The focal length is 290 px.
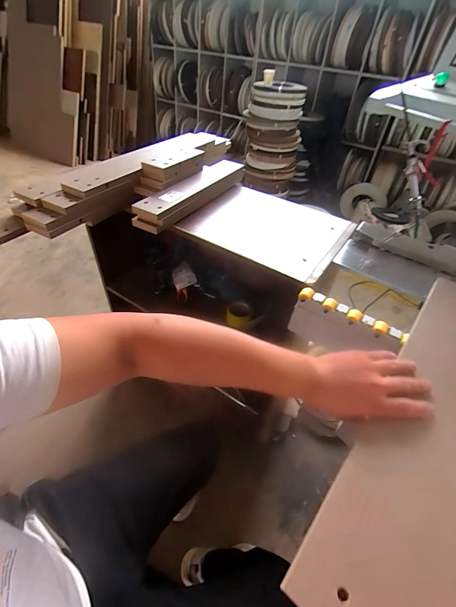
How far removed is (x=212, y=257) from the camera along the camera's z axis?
1.143 metres

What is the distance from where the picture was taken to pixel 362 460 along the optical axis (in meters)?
0.358

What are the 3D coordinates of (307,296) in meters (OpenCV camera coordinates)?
(0.159, -0.014, 0.578)

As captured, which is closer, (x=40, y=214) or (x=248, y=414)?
(x=40, y=214)

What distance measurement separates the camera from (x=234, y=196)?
946mm

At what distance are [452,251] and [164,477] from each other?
2.663 ft

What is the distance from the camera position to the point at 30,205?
0.681 metres

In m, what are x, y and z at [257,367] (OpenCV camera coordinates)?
(0.038, 0.085, 0.377)

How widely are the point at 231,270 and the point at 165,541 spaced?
0.866m

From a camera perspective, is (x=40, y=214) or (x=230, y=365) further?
(x=40, y=214)

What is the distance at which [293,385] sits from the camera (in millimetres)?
386

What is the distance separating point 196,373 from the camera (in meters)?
0.373

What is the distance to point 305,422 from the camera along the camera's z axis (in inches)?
49.74

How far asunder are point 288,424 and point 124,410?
742 millimetres

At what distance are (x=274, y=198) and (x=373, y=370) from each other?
680 millimetres

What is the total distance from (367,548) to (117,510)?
404mm

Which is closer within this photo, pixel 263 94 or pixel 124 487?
pixel 124 487

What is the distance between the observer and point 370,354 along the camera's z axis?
1.372 feet

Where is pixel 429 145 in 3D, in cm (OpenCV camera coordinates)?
(49.2, -38.5, 69.8)

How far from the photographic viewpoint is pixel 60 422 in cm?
128.8

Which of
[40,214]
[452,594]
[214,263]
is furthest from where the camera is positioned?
[214,263]

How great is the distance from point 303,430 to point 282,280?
2.217ft

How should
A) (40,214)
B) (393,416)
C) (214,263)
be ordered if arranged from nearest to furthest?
(393,416) → (40,214) → (214,263)
